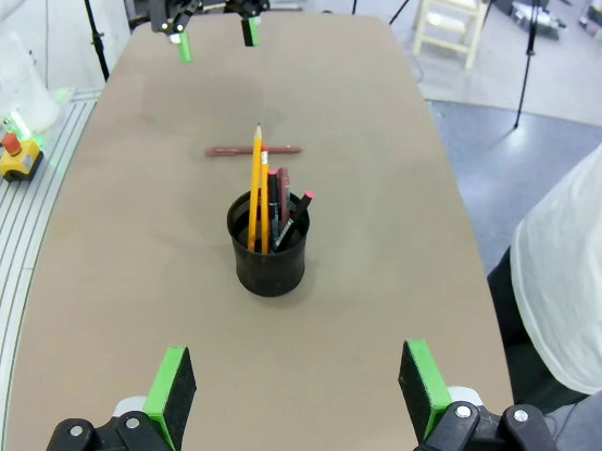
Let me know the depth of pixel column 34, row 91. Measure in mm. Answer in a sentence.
The image puts pixel column 34, row 91 at a depth of 715 millimetres.
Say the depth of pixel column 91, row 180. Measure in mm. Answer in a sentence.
The z-distance from the camera to pixel column 91, row 180 is 537 millimetres.
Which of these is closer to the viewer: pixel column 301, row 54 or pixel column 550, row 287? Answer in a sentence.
Of the two, pixel column 301, row 54 and pixel column 550, row 287, the one nearest the camera is pixel column 550, row 287.
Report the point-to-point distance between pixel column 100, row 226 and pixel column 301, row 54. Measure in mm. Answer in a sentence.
Measured in 3D, the distance from pixel column 100, row 226 to pixel column 301, row 54 is 504 millimetres.
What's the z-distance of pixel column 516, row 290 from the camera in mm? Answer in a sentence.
Seen from the camera, pixel column 516, row 290 lies at a depth of 584 millimetres.
